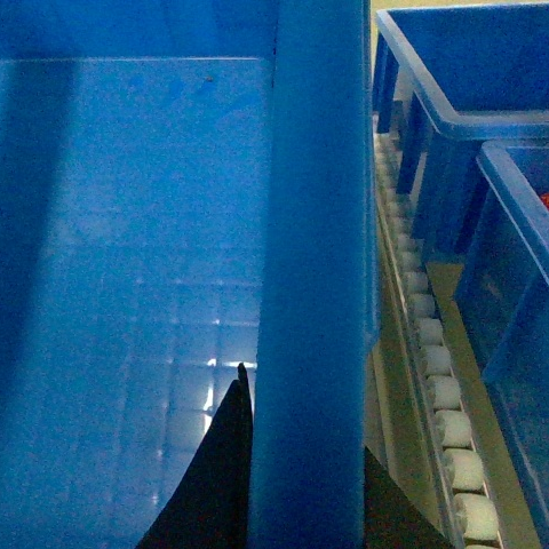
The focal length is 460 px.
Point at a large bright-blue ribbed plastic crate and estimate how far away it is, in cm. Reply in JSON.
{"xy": [519, 288], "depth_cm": 33.3}
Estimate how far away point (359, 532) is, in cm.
6.2
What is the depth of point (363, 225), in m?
0.074
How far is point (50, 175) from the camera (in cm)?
27.6
